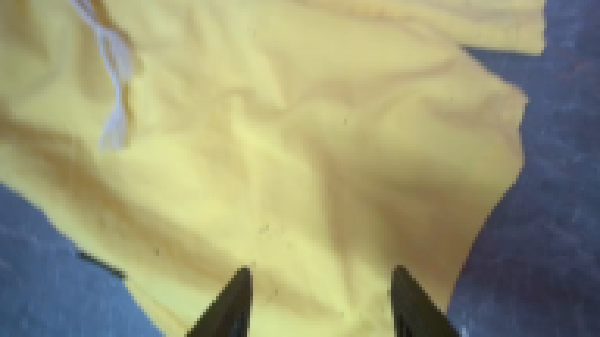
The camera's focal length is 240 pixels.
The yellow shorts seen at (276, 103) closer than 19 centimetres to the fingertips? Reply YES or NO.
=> YES
